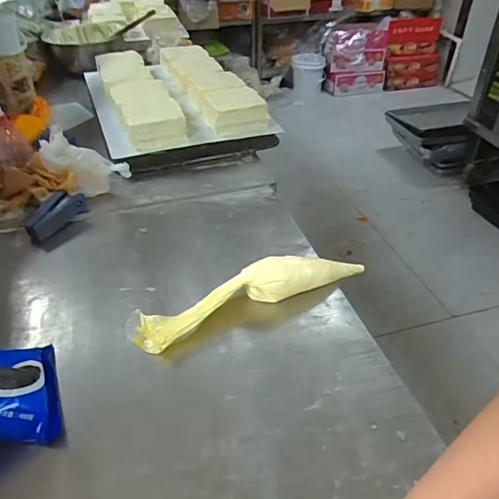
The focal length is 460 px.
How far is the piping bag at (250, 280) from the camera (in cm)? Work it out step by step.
Endpoints: (141, 349), (358, 264)
Real size ≈ 34.9 cm
Size in the image = √((358 − 141)² + (349 − 264)²) = 233 px
Depth = focal length × real size / size in the image = 460 × 34.9 / 233 = 68.9 cm
